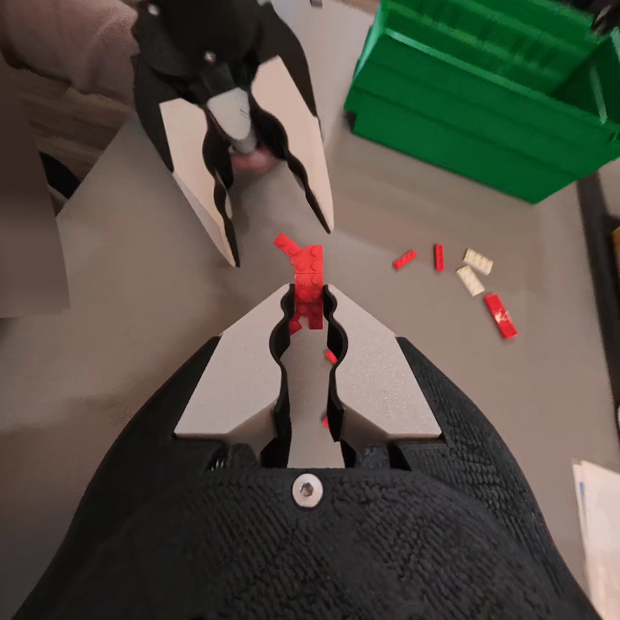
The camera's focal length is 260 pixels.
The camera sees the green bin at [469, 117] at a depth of 273 mm.
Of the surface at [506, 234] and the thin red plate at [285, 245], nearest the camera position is the thin red plate at [285, 245].
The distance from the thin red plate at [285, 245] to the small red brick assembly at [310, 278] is 24 mm.
